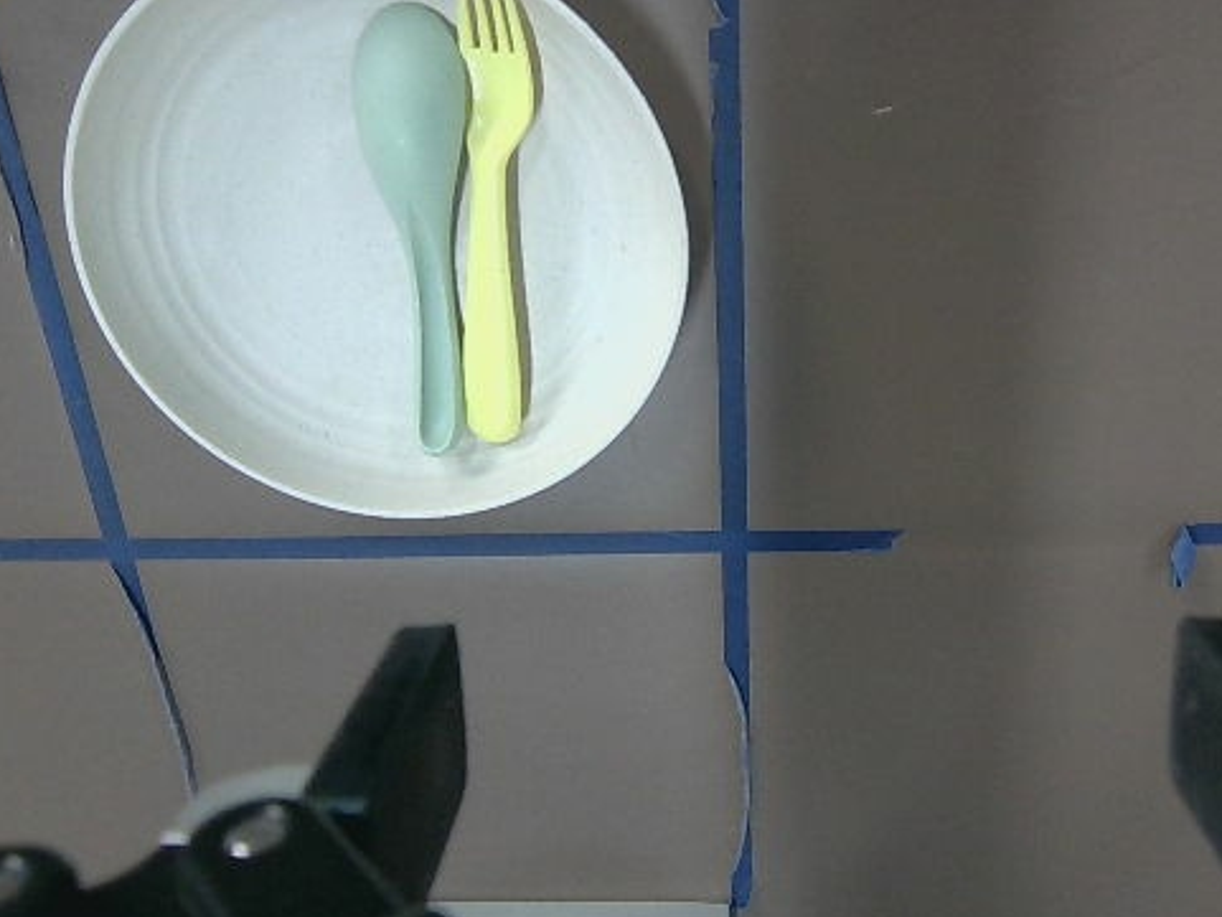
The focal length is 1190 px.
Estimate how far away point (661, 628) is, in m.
0.472
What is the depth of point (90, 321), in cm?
42.2
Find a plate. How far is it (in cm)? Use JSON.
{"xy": [227, 262], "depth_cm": 40.4}
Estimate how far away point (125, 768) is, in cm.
50.7
